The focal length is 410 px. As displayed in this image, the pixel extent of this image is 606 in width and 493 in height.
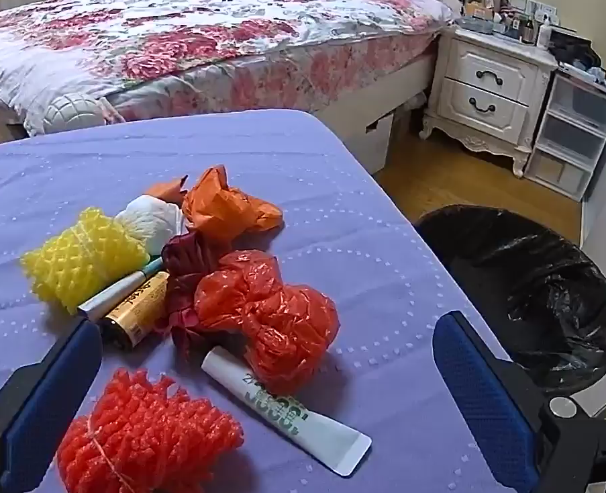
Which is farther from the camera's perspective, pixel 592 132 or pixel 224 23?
pixel 592 132

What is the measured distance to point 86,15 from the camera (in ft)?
3.17

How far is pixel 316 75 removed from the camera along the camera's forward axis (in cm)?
96.5

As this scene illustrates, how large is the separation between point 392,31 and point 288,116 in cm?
94.8

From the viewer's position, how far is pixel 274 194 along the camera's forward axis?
34.4 centimetres

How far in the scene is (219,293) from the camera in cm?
19.9

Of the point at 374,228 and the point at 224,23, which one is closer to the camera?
the point at 374,228

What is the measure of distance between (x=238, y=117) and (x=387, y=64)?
100.2cm

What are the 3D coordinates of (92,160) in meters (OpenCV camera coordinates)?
(-0.210, -0.084, 0.367)

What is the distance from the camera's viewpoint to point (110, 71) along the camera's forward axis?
1.859ft

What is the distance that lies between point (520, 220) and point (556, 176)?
1.47 m

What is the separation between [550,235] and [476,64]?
1379mm

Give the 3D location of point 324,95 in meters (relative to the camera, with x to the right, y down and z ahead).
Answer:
(0.062, -0.398, 1.042)

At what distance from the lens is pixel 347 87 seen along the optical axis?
3.694 ft

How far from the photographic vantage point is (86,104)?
472mm

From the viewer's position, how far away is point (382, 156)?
1586 millimetres

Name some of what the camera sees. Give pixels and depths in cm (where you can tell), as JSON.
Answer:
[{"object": "white nightstand", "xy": [489, 91], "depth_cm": 156.2}, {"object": "floral cover", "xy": [193, 36], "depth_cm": 72.6}, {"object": "crumpled red plastic bag", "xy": [266, 312], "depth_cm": 19.5}, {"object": "red foam net", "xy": [147, 440]}, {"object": "yellow foam net", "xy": [82, 260]}, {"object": "gold-coloured cylinder", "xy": [135, 309], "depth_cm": 21.3}]

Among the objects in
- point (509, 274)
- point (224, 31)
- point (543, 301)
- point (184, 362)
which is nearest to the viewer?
point (184, 362)
